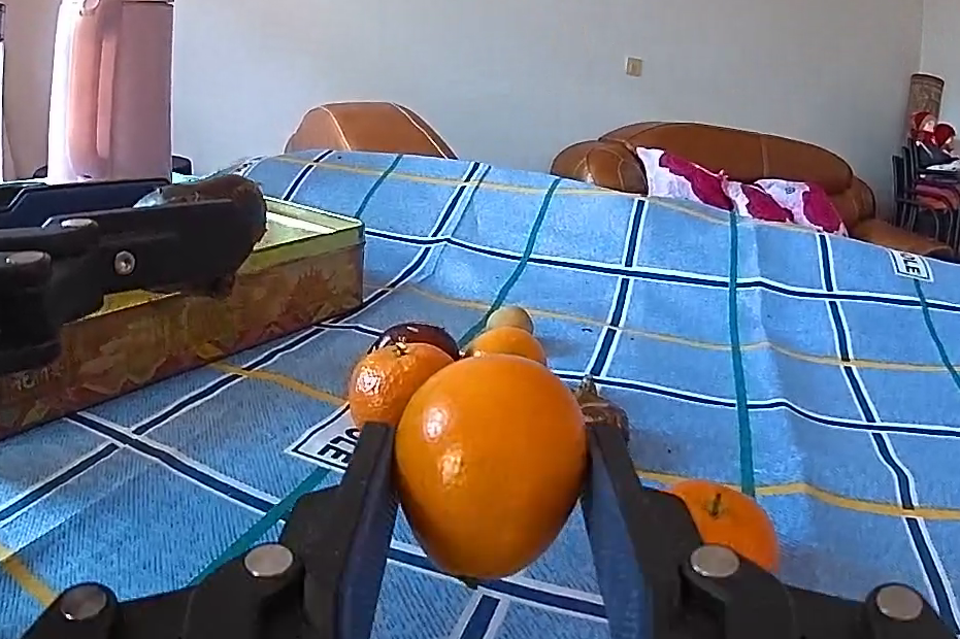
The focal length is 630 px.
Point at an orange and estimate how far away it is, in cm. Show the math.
Position in the image: (491, 439)
Opposite edges: (396, 470), (586, 460)
Apparent span = √((586 − 396)² + (470 − 460)²) = 190 px
Physical span ≈ 3.3 cm
Depth = focal length × physical span / apparent span = 630 × 3.3 / 190 = 10.9 cm
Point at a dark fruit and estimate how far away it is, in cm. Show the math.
Position in the image: (423, 328)
Opposite edges: (383, 332), (456, 342)
Apparent span = √((456 − 383)² + (342 − 332)²) = 74 px
Physical span ≈ 3.2 cm
Depth = focal length × physical span / apparent span = 630 × 3.2 / 74 = 27.2 cm
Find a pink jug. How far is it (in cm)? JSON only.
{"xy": [113, 43], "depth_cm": 46.7}
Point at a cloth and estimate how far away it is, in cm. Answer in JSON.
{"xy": [903, 425], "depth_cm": 27.7}
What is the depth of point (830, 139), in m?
3.476
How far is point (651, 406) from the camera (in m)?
0.295
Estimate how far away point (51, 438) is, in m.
0.208
